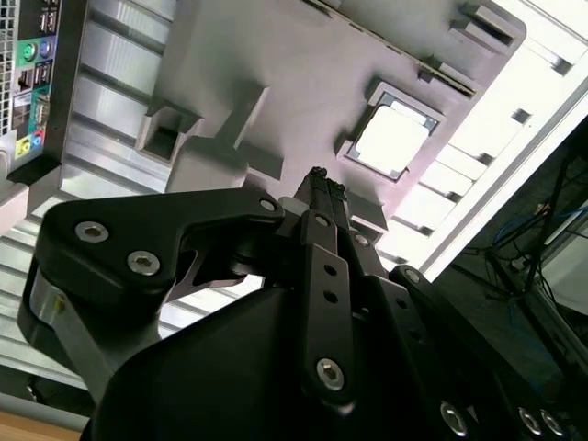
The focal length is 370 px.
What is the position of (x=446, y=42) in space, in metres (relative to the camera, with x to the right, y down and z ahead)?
(0.105, -0.119, 0.245)

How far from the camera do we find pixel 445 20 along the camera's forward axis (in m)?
0.24

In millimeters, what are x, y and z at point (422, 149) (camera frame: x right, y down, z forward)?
(102, -54, 285)

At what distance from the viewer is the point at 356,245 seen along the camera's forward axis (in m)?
0.12

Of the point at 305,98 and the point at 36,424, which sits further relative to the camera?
the point at 36,424

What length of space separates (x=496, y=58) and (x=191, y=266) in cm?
25.7

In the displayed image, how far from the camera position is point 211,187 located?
15.4 centimetres

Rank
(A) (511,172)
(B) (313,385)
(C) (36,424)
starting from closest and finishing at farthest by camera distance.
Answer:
1. (B) (313,385)
2. (A) (511,172)
3. (C) (36,424)

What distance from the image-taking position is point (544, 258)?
119.9 centimetres

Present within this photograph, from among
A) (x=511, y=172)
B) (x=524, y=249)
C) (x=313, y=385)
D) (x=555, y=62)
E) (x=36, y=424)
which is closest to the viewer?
(x=313, y=385)

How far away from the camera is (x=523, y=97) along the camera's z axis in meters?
0.27

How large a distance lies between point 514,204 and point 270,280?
4.486 feet

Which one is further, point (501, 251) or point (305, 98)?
point (501, 251)

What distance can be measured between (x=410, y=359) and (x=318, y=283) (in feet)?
0.08

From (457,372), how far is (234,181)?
105 millimetres

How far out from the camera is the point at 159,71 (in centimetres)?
26.4

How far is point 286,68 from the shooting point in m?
0.26

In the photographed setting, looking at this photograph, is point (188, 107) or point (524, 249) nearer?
point (188, 107)

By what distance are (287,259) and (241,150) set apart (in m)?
0.19

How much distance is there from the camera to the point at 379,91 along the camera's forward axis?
25.3cm

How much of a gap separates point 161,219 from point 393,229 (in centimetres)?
27.8

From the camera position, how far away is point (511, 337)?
5.220 ft

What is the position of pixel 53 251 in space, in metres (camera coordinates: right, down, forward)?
(-0.045, 0.006, 0.068)
